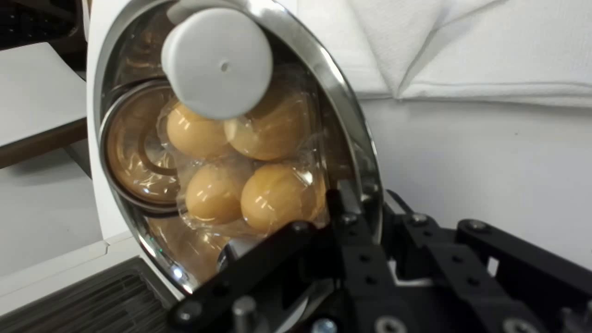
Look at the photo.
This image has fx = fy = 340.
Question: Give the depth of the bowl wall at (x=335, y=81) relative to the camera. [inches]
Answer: 5.7in

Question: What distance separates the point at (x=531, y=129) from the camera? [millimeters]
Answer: 175mm

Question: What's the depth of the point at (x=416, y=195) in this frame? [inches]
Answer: 8.5in

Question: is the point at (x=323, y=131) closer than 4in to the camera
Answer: No

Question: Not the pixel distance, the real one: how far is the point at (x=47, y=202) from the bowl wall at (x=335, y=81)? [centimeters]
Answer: 76.9cm

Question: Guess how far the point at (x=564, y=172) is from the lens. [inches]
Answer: 6.7in

